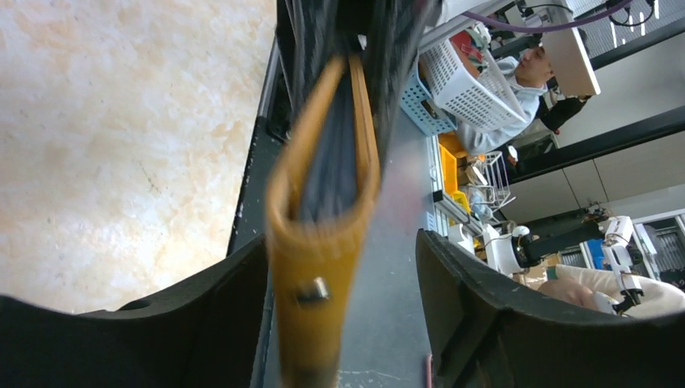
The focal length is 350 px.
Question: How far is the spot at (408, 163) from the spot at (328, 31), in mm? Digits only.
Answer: 733

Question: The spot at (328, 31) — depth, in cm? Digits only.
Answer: 9.7

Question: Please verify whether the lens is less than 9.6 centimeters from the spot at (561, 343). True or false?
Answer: true

